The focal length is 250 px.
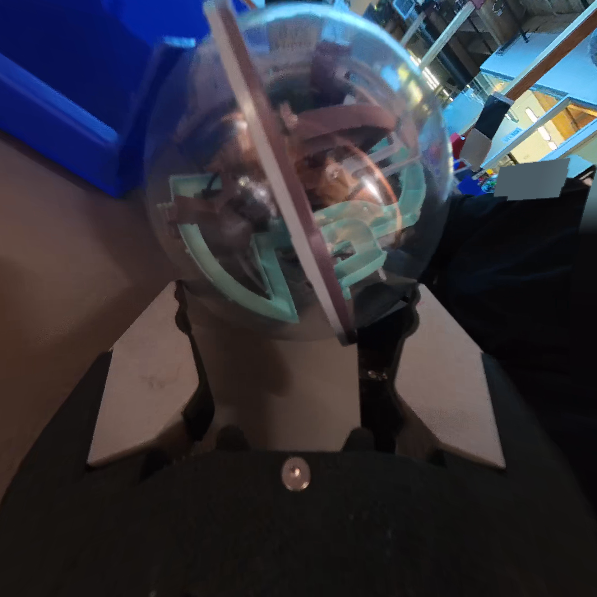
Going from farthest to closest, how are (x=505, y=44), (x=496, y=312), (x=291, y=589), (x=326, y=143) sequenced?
1. (x=505, y=44)
2. (x=496, y=312)
3. (x=326, y=143)
4. (x=291, y=589)

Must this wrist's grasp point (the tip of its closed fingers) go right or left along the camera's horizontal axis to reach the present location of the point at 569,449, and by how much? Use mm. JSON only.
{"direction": "right", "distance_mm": 241}

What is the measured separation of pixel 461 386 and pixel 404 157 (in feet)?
0.259

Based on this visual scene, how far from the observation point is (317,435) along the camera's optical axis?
16.8cm

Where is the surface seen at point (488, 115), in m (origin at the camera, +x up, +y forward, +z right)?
(1.445, 1.975, 1.494)

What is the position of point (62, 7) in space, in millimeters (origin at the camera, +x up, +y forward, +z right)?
(293, 252, -238)

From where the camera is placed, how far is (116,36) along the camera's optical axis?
283 mm

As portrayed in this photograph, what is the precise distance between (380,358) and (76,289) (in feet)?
1.075

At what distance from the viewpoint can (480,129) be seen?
2039 mm

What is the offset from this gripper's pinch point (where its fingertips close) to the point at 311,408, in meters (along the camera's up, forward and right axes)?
(-0.093, 0.025, 0.010)

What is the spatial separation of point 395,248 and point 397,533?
8.3cm

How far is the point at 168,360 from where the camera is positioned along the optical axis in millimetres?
79

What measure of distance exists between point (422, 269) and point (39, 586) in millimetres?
133

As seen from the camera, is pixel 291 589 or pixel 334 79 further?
pixel 334 79

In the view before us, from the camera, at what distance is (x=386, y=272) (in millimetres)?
100

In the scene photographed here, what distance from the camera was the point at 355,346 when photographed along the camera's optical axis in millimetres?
241

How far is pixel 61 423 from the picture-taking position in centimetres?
6.2

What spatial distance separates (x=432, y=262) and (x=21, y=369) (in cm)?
50.2

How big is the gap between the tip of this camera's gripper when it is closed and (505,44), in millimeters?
8084

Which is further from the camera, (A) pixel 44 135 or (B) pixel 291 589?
(A) pixel 44 135

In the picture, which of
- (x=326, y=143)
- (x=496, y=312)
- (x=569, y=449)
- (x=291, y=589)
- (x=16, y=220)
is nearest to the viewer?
(x=291, y=589)

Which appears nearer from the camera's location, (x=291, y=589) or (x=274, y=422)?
(x=291, y=589)

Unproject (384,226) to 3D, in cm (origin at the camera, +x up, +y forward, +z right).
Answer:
(2.6, 9.1, 3.1)

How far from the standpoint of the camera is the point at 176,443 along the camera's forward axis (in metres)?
0.064

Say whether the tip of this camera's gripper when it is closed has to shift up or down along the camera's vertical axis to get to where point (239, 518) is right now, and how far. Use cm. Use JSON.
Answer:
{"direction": "down", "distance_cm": 5.4}

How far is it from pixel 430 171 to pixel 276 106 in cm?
6.1

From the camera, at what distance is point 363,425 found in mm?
299
